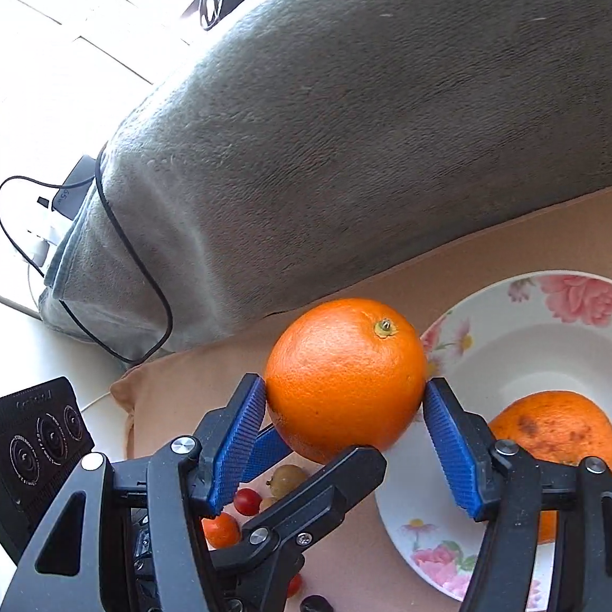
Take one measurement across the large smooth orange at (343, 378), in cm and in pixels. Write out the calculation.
True size: about 5.8 cm
Opposite edges: (267, 395), (425, 361)
Size in the image = sqrt((425 - 267)^2 + (395 - 361)^2) = 162 px
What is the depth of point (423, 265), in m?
0.188
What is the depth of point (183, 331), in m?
0.285
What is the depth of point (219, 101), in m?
0.092
